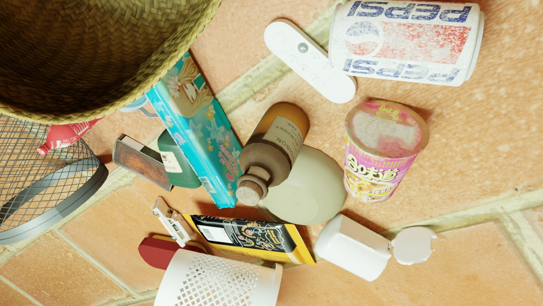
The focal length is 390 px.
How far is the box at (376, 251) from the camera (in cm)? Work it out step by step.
Edge pixels: (316, 240), (429, 257)
Actual size ≈ 17.5 cm
Apparent size = √((429 − 316)² + (257 − 240)²) = 114 px
Depth = focal length × actual size ÷ apparent size = 390 × 17.5 ÷ 114 = 59.9 cm
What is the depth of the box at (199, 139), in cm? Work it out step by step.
Edge pixels: (163, 77), (237, 201)
Actual size ≈ 20.9 cm
Apparent size = √((237 − 163)² + (201 − 77)²) = 144 px
Depth = focal length × actual size ÷ apparent size = 390 × 20.9 ÷ 144 = 56.6 cm
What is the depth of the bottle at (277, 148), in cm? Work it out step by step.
Edge pixels: (294, 104), (244, 204)
Actual size ≈ 14.4 cm
Apparent size = √((294 − 244)² + (204 − 104)²) = 112 px
Depth = focal length × actual size ÷ apparent size = 390 × 14.4 ÷ 112 = 50.1 cm
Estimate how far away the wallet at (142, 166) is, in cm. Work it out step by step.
Edge pixels: (112, 153), (173, 186)
Actual size ≈ 12.6 cm
Apparent size = √((173 − 112)² + (186 − 153)²) = 69 px
Depth = focal length × actual size ÷ apparent size = 390 × 12.6 ÷ 69 = 71.2 cm
